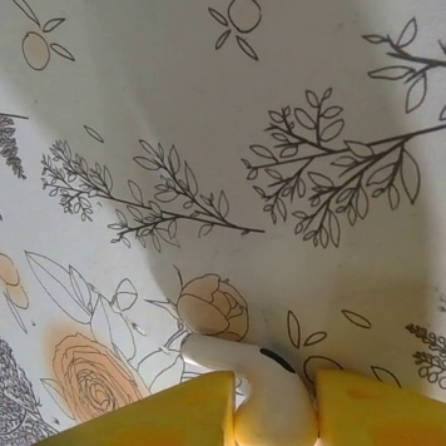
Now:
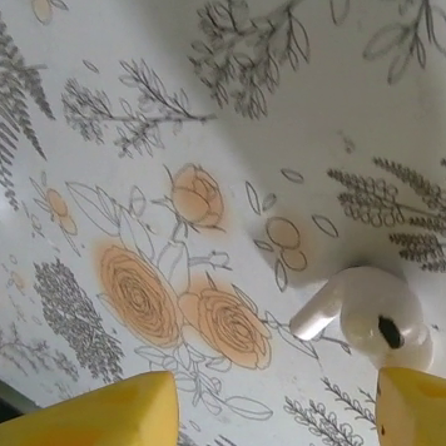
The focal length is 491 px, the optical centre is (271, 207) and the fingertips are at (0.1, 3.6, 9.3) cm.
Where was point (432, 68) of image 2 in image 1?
out of view
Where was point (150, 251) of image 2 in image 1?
[131, 351]
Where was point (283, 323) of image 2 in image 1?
out of view
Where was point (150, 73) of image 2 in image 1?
[181, 163]
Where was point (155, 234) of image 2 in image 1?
[143, 335]
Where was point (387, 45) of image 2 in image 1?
out of view
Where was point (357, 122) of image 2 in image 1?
out of view
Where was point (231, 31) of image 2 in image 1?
[312, 146]
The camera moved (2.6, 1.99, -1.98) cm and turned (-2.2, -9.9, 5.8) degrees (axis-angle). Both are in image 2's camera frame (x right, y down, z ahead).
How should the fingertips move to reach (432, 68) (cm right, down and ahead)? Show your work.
In image 1: out of view, so can't triangulate
Depth by eye ≈ 7.4 cm
Right of the camera = (x − centre x) × depth / focal length = (432 − 271) × 7.4 / 491 = 2.4 cm
Down from the camera = (y − centre y) × depth / focal length = (68 − 207) × 7.4 / 491 = -2.1 cm
Offset = (right, down, depth) − fingertips = (2.4, -2.1, 7.4) − (0.1, 3.6, 9.3) = (2.3, -5.7, -1.9) cm
Between the fingers? no
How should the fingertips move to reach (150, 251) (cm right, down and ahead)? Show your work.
In image 1: (131, 351)
Lens distortion: small
Without the rotation = (131, 351) rotated by (2.2, 9.9, -5.8) degrees = (234, 335)
Disparity in x = 234 − 150 = 84 px
Pixels from centre = 234 − 271 = -37 px
Depth = (focal length × move right − pixels from centre × move ahead) / disparity = (491 × 2.6 − (-37) × (-1.98)) / 84 = (1276.6 − 73.26) / 84 = 1203.34 / 84 = 14.3 cm
Right of the camera = (x − centre x) × depth / focal length = (150 − 271) × 14.3 / 491 = -3.5 cm
Down from the camera = (y − centre y) × depth / focal length = (251 − 207) × 14.3 / 491 = 1.3 cm
Offset = (right, down, depth) − fingertips = (-3.5, 1.3, 14.3) − (0.1, 3.6, 9.3) = (-3.6, -2.3, 5.0) cm
Between the fingers? no
